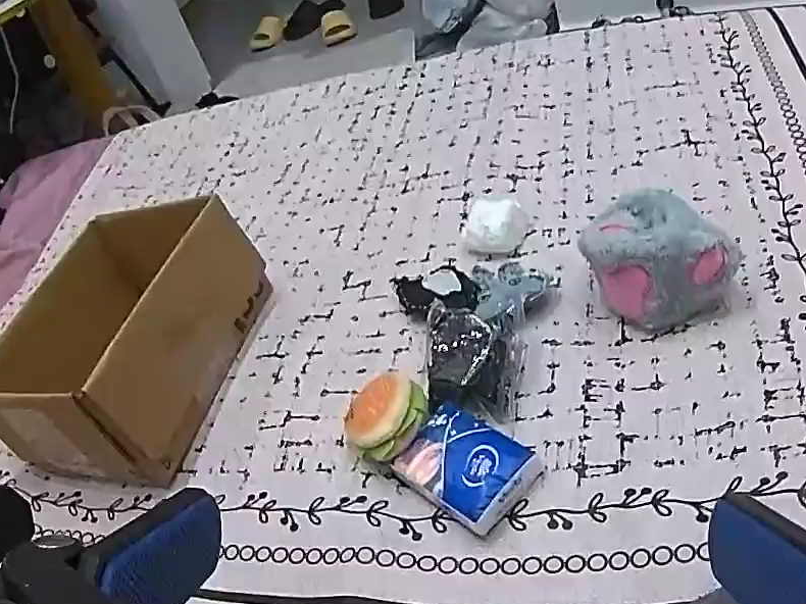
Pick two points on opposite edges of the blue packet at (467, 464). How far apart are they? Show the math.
Physical size ~ 5.3 cm
Edges: (438, 506), (495, 427)
Apparent size = sqrt((495 - 438)**2 + (506 - 427)**2) = 97 px
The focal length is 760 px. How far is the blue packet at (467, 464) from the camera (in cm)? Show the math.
Distance = focal length * physical size / apparent size = 760 * 5.3 / 97 = 41.5 cm
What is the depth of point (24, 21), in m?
1.51
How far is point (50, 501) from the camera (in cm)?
50.4
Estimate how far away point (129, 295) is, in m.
0.63
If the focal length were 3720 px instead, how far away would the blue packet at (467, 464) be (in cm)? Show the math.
Distance = focal length * physical size / apparent size = 3720 * 5.3 / 97 = 203.3 cm
